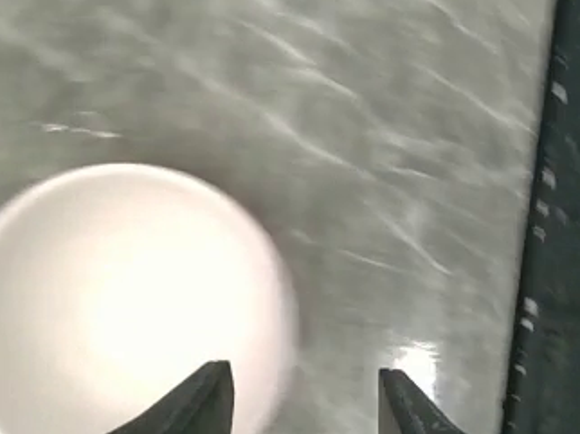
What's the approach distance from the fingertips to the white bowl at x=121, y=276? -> 3.9 inches.
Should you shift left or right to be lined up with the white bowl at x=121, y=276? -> It's left for the white bowl at x=121, y=276.
